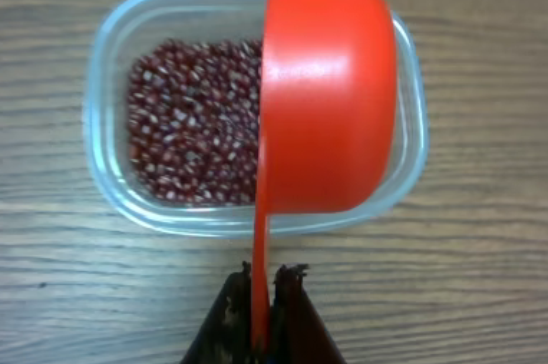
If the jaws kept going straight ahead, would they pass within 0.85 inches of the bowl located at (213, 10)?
no
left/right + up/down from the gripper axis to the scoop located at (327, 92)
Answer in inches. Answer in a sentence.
It's 0.4 inches to the right and 1.5 inches up in the gripper's frame.
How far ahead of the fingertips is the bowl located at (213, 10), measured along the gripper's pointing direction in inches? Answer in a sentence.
It's 6.4 inches.
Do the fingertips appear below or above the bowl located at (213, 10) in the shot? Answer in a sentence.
The fingertips appear below the bowl located at (213, 10) in the shot.
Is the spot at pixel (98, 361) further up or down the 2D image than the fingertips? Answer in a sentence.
The spot at pixel (98, 361) is further down in the 2D image.
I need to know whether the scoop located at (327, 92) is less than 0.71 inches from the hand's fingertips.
no
